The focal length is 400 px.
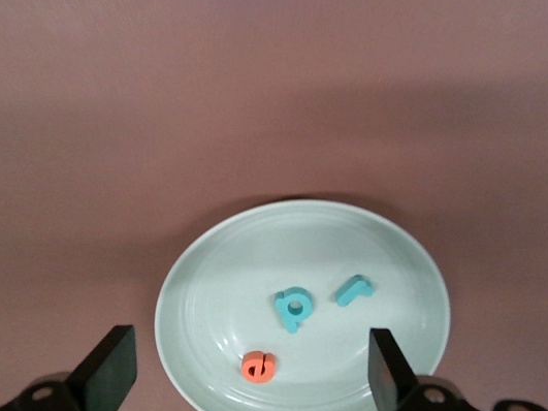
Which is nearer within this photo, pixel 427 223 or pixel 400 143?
pixel 400 143

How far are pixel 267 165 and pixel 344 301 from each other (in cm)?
10.9

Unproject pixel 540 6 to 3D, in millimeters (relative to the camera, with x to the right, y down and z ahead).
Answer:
(153, -114, 220)

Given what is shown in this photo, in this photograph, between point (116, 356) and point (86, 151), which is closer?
point (116, 356)

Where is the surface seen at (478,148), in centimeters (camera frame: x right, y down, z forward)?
(13.1, -3.7, 25.0)

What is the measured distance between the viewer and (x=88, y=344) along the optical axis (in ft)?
1.014

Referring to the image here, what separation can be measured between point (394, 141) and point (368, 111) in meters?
0.026

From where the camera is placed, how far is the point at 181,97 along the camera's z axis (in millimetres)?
240

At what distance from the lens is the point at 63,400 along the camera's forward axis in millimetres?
108

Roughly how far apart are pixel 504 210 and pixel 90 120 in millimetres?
276

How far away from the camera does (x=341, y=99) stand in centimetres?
24.0

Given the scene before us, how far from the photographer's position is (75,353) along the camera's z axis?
0.313m

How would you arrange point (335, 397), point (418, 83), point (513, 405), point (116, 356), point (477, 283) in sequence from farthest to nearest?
point (335, 397), point (477, 283), point (418, 83), point (116, 356), point (513, 405)

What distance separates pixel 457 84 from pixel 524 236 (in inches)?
4.75

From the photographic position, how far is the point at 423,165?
0.255 metres

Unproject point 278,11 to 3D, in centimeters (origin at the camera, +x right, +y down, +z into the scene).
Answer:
(0.2, -11.0, 22.2)

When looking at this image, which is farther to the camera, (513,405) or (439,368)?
(439,368)

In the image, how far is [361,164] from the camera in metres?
0.255

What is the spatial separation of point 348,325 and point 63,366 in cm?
22.3

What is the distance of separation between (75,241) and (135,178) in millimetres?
65

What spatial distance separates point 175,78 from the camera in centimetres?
23.6

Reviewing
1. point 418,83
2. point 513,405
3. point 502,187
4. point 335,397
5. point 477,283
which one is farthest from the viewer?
point 335,397

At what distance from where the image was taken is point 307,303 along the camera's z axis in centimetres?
28.0
